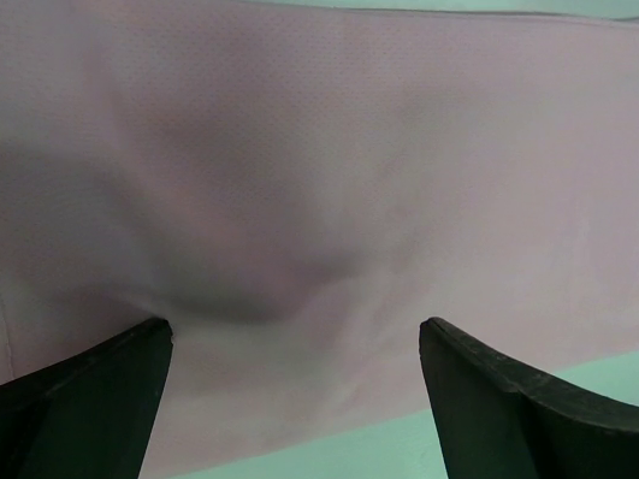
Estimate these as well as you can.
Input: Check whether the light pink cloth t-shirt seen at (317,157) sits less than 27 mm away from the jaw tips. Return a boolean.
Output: false
